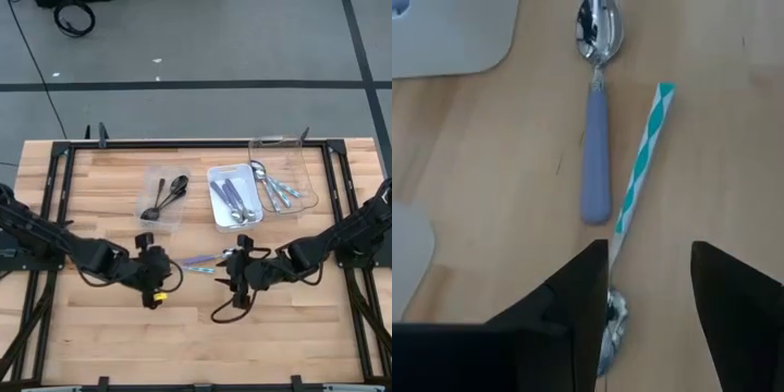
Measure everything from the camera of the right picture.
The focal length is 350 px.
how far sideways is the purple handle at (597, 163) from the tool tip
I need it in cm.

2.6 centimeters left

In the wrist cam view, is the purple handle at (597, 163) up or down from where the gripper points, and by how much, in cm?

0.3 centimeters up

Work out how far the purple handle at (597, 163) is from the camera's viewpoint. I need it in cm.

21.3 centimeters

